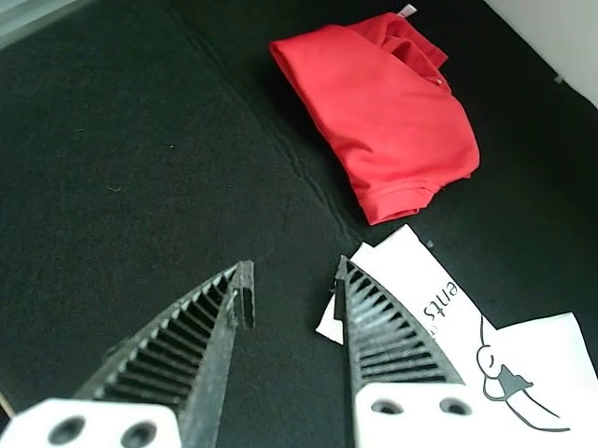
Measured from the camera, the closer of the spot at pixel (15, 101) and the spot at pixel (29, 342) is the spot at pixel (29, 342).
From the viewpoint of this photo, the spot at pixel (180, 196) is 45.5 cm away.
Looking at the spot at pixel (20, 63) and the spot at pixel (327, 91), the camera sits closer to the spot at pixel (327, 91).
